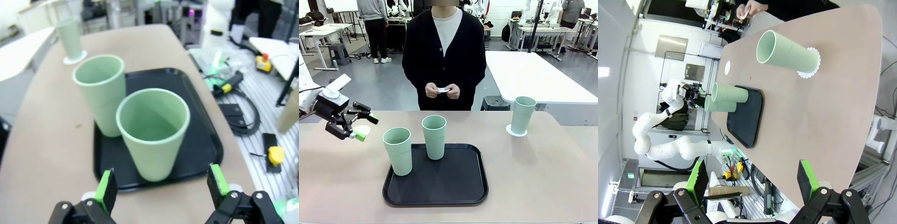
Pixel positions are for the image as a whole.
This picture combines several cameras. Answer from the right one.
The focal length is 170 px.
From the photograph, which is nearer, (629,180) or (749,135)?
(749,135)

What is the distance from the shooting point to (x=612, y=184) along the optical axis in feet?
9.438

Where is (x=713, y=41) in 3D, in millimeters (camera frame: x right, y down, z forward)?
(-996, -2051, 4265)

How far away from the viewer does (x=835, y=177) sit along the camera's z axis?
0.360 metres

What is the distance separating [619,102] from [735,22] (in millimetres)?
3421

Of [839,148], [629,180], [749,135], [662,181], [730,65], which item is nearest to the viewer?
[839,148]

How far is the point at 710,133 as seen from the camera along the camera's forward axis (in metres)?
4.437

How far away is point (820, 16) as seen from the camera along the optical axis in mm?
424

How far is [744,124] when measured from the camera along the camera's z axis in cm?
81.0

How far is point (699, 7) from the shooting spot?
2.607 m

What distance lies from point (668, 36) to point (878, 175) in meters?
4.812

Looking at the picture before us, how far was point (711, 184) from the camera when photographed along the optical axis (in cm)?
149.4

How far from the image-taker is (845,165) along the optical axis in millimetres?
341

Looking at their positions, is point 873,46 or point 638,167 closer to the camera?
point 873,46

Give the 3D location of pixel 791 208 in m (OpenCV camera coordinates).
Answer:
(0.184, 0.408, 0.660)

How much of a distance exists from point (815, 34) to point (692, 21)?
14.673ft

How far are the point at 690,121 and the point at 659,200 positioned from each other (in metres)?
4.702
